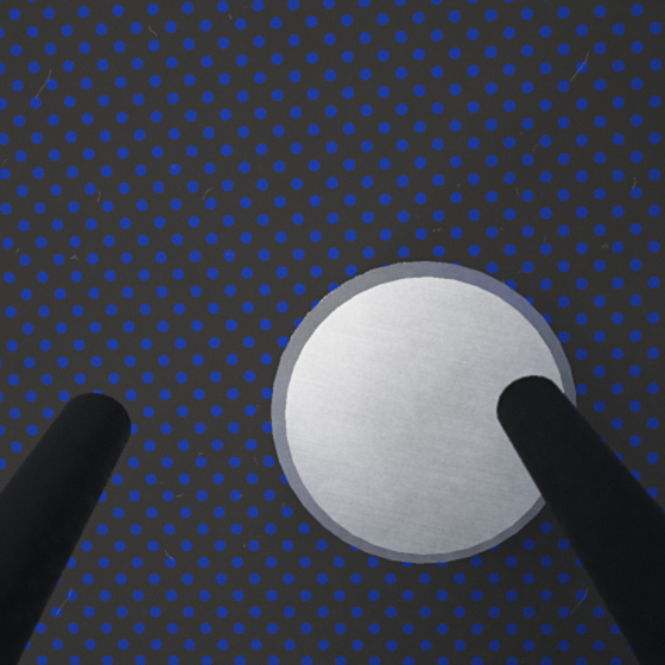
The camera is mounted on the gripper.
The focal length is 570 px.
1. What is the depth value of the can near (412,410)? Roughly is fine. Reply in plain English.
5 inches.
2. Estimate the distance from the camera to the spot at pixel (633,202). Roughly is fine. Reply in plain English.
It's about 9 inches away.
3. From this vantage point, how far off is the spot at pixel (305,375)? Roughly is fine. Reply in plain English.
5 inches.
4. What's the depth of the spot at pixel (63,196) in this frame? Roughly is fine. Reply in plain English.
Somewhere near 10 inches.
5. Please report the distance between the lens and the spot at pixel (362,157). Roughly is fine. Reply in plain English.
The depth is 9 inches.
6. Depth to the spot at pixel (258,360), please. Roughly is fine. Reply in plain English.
The depth is 10 inches.
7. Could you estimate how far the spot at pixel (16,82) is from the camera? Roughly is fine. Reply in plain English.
Roughly 10 inches.
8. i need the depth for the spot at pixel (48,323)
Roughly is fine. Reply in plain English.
The spot at pixel (48,323) sits about 10 inches away.
